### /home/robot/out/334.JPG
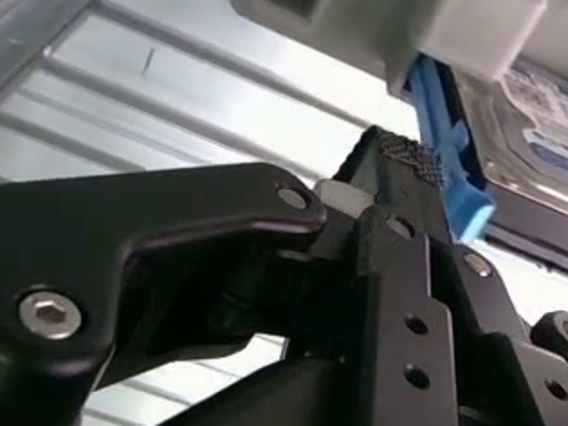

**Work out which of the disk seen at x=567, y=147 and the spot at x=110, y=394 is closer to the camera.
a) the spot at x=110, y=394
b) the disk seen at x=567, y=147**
b) the disk seen at x=567, y=147

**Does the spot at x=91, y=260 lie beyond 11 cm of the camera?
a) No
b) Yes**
a) No

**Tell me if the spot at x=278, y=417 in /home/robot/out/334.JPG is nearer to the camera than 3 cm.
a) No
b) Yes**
a) No

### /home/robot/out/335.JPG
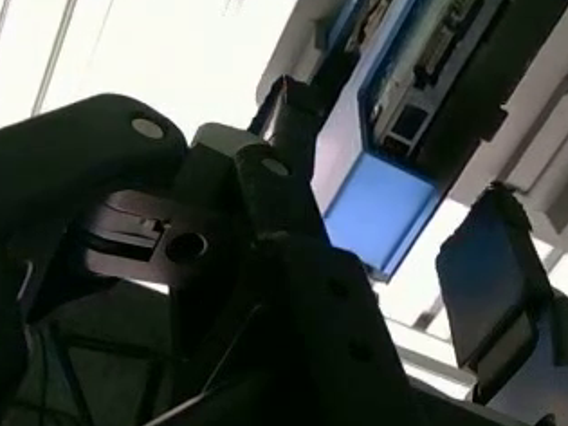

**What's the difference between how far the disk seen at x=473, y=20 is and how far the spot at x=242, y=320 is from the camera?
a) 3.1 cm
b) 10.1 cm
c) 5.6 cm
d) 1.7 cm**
c) 5.6 cm

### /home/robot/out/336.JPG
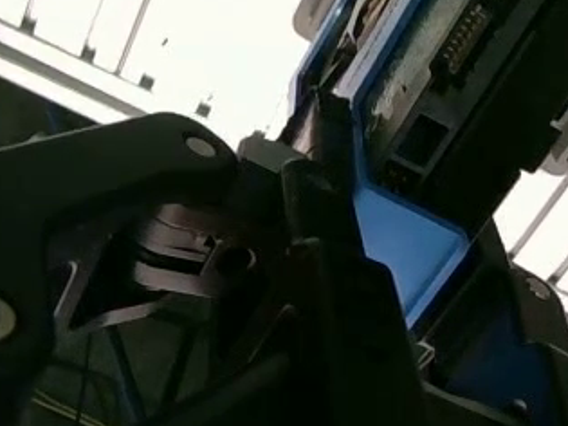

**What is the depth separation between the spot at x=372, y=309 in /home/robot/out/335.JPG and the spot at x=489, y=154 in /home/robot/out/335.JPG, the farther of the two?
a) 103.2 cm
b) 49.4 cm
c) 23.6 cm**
c) 23.6 cm

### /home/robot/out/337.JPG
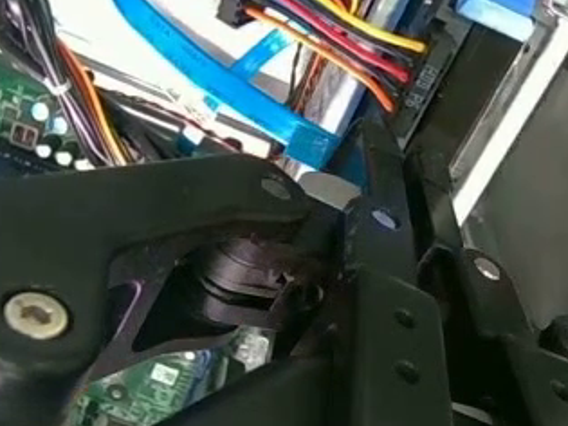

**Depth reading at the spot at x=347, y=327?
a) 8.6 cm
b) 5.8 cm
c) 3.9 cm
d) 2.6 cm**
a) 8.6 cm

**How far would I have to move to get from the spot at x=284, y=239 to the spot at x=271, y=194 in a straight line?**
0.7 cm

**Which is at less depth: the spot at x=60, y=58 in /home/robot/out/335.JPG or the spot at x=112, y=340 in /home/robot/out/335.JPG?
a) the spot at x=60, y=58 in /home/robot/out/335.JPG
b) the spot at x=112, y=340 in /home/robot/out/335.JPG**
a) the spot at x=60, y=58 in /home/robot/out/335.JPG

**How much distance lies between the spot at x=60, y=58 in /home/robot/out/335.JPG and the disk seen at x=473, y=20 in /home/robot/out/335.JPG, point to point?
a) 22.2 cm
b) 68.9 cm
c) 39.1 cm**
a) 22.2 cm

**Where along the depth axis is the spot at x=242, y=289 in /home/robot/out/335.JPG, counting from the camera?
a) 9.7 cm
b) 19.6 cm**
a) 9.7 cm

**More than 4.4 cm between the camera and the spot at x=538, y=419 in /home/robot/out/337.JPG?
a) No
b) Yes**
b) Yes

